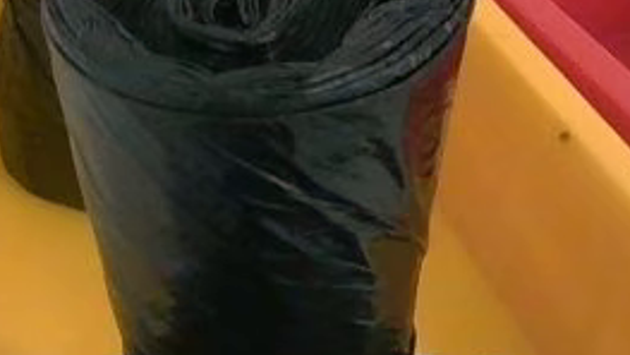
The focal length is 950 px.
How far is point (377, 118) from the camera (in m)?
0.092
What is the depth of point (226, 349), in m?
0.115
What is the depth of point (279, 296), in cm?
10.7
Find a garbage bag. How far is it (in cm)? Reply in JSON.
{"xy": [262, 121], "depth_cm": 8.7}
